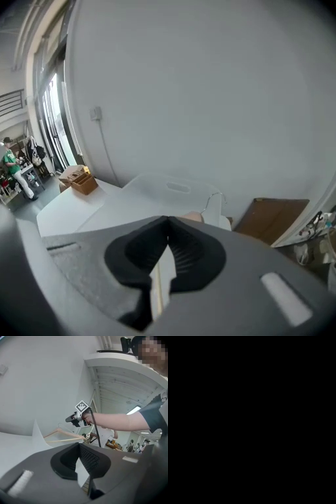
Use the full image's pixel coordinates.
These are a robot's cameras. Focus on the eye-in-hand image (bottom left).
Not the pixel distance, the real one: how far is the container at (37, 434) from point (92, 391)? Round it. Straight line: 209 cm.
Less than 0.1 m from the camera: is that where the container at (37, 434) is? no
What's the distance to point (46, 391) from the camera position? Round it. It's 46 cm away.
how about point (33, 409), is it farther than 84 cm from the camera no
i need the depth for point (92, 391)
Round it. Approximately 180 cm.
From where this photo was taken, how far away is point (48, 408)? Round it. Roughly 58 cm from the viewpoint.
